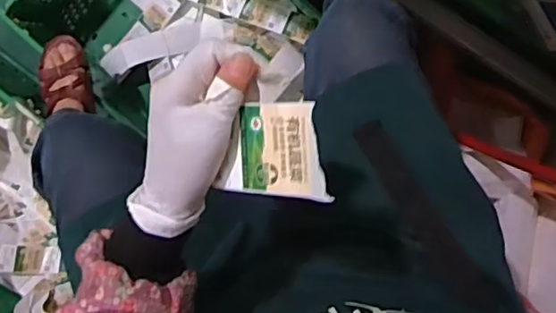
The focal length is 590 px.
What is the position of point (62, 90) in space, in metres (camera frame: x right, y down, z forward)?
(-0.373, -0.114, 1.015)

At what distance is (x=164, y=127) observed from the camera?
0.376 metres

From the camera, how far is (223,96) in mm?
368

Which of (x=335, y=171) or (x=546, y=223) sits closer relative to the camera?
(x=335, y=171)

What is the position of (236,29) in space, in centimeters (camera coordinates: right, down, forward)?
(-8.5, -25.8, 119.9)

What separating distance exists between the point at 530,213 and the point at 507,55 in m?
0.294

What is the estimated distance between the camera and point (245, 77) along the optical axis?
1.216 feet

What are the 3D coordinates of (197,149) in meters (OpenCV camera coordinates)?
(-0.051, -0.004, 0.373)

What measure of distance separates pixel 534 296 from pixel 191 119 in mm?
822

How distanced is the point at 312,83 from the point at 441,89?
55.6 cm

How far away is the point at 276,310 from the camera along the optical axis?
22.61 inches

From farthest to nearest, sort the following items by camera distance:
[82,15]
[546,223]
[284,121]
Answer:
[82,15] → [546,223] → [284,121]

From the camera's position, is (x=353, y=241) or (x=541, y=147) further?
(x=541, y=147)

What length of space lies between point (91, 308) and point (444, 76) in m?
0.903

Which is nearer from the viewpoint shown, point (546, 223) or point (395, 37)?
point (395, 37)

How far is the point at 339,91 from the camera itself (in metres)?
0.594

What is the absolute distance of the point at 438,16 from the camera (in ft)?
3.590

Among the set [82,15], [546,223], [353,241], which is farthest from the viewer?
[82,15]

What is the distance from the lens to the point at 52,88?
3.345 ft

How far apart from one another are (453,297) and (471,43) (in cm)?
69.1

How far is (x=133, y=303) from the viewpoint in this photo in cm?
38.8

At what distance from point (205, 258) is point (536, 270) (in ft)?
2.255

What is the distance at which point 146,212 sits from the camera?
0.394 m
